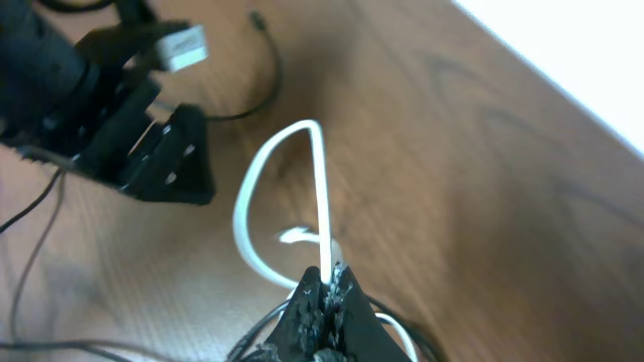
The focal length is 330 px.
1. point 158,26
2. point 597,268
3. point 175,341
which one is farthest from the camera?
point 597,268

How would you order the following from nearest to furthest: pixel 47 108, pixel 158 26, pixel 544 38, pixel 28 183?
pixel 47 108, pixel 158 26, pixel 28 183, pixel 544 38

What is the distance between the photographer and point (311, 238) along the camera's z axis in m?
0.323

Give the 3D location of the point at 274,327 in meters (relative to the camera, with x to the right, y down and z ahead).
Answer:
(-0.009, 0.028, 0.062)

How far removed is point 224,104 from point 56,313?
263mm

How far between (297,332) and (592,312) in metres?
0.359

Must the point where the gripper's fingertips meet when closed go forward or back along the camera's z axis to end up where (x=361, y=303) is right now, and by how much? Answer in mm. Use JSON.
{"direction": "back", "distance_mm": 21}

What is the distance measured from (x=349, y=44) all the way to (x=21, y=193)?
0.404 meters

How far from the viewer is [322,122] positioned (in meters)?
0.371

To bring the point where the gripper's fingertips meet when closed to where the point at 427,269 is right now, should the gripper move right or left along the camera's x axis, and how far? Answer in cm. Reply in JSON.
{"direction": "right", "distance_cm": 10.4}

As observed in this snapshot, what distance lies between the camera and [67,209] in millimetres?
335

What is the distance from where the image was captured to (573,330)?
0.961ft

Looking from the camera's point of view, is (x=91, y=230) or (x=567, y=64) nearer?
(x=91, y=230)

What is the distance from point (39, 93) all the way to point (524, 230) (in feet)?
1.293

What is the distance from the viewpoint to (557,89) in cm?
38.5

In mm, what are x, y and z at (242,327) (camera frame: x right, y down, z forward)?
(-70, 134, 295)

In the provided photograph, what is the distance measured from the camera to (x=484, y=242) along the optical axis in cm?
32.1

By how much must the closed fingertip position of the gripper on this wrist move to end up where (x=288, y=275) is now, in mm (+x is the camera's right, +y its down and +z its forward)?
(-29, 56, 217)

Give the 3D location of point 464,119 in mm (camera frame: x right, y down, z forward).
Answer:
(166, -69, 371)

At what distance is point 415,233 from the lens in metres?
0.325

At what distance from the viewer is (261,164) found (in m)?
0.349

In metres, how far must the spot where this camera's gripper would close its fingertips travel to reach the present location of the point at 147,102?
0.159

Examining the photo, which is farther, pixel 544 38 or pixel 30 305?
pixel 544 38

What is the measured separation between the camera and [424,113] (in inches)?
14.75

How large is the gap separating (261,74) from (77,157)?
261 mm

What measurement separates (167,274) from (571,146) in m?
0.446

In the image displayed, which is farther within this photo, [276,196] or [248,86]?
[248,86]
